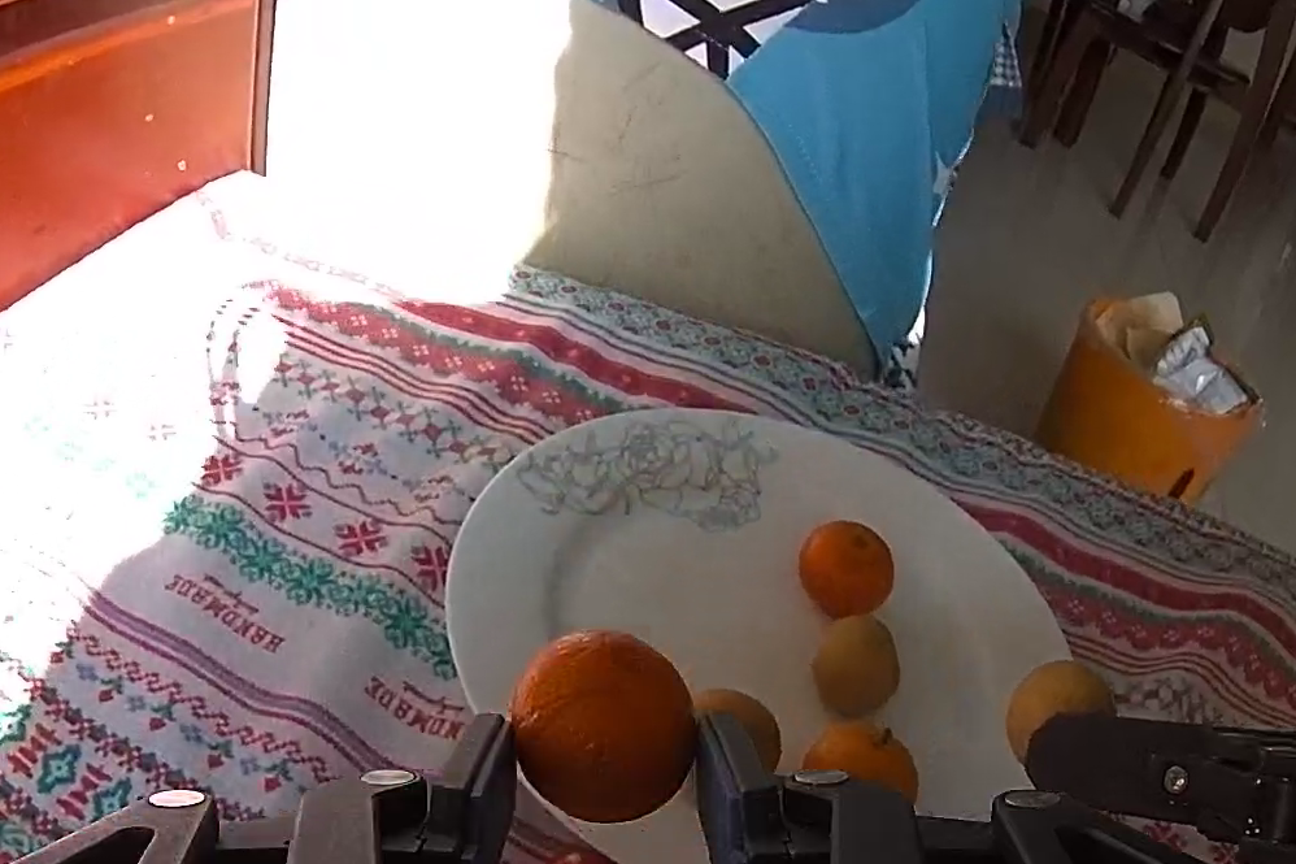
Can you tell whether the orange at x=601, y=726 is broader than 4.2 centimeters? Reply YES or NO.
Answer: NO
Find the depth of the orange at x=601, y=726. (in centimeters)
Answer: 13.0 centimeters
